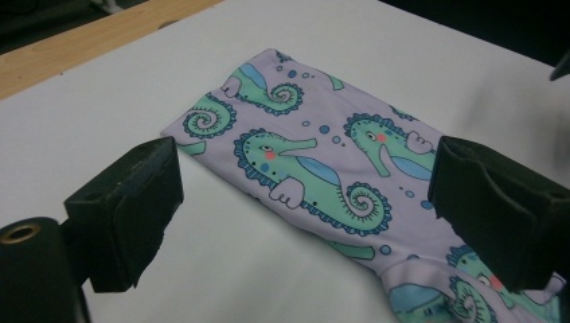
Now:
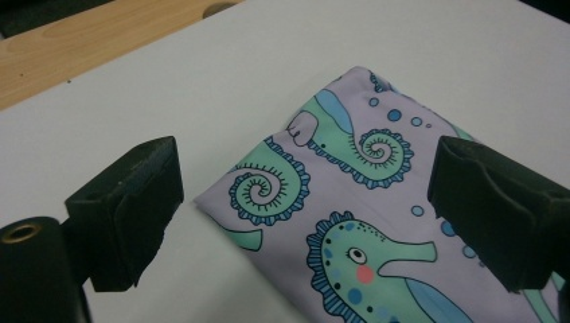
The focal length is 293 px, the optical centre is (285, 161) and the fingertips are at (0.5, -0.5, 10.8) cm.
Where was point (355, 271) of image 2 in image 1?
[264, 155]
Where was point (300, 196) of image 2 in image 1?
[230, 122]
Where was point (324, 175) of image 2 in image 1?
[246, 110]
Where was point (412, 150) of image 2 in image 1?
[303, 91]
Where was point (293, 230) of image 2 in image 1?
[226, 140]
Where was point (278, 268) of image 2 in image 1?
[216, 160]
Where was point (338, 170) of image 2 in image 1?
[254, 107]
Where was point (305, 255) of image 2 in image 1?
[233, 149]
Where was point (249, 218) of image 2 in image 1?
[197, 136]
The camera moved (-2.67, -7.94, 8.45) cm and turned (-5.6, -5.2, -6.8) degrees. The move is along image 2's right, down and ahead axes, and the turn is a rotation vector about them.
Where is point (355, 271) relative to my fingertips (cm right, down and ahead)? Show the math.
Same point in image 1: (264, 155)
Lens distortion: small
Without the rotation = (264, 155) rotated by (5.6, 5.2, 6.8) degrees = (293, 125)
Shift in y = 125 - 271 = -146 px
Pixels from centre = 125 - 161 = -36 px
Depth = (focal length * move down - pixels from centre * move ahead) / shift = (293 * (-7.94) - (-36) * 8.45) / (-146) = (-2326.42 - (-304.2)) / (-146) = -2022.22 / (-146) = 13.9 cm
Right of the camera = (x - centre x) * depth / focal length = (355 - 285) * 13.9 / 293 = 3.3 cm
Down from the camera = (y - centre y) * depth / focal length = (271 - 161) * 13.9 / 293 = 5.2 cm
Offset = (right, down, depth) - fingertips = (3.3, 5.2, 13.9) - (0.5, -0.5, 10.8) = (2.8, 5.7, 3.1) cm
Between the fingers? no
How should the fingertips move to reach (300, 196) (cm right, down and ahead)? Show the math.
Same point in image 1: (230, 122)
Lens distortion: small
Without the rotation = (230, 122) rotated by (5.6, 5.2, 6.8) degrees = (263, 88)
Shift in y = 88 - 196 = -108 px
Pixels from centre = 88 - 161 = -73 px
Depth = (focal length * move down - pixels from centre * move ahead) / shift = (293 * (-7.94) - (-73) * 8.45) / (-108) = (-2326.42 - (-616.85)) / (-108) = -1709.57 / (-108) = 15.8 cm
Right of the camera = (x - centre x) * depth / focal length = (300 - 285) * 15.8 / 293 = 0.8 cm
Down from the camera = (y - centre y) * depth / focal length = (196 - 161) * 15.8 / 293 = 1.9 cm
Offset = (right, down, depth) - fingertips = (0.8, 1.9, 15.8) - (0.5, -0.5, 10.8) = (0.3, 2.4, 5.0) cm
Between the fingers? no
